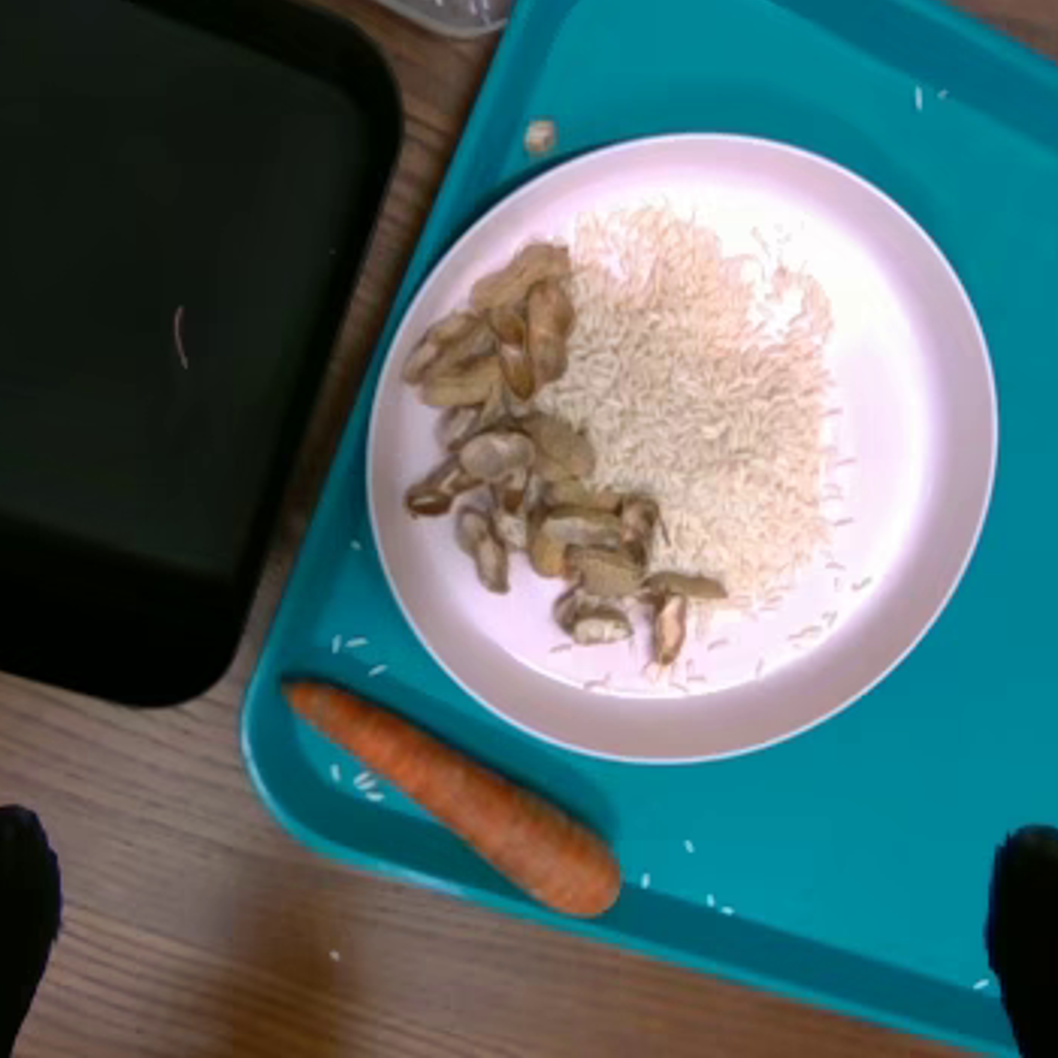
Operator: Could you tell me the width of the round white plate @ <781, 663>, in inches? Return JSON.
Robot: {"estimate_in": 7.4}
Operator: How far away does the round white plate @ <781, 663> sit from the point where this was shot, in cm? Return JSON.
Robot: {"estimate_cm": 32.3}
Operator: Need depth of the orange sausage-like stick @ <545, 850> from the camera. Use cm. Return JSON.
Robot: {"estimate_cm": 30.9}
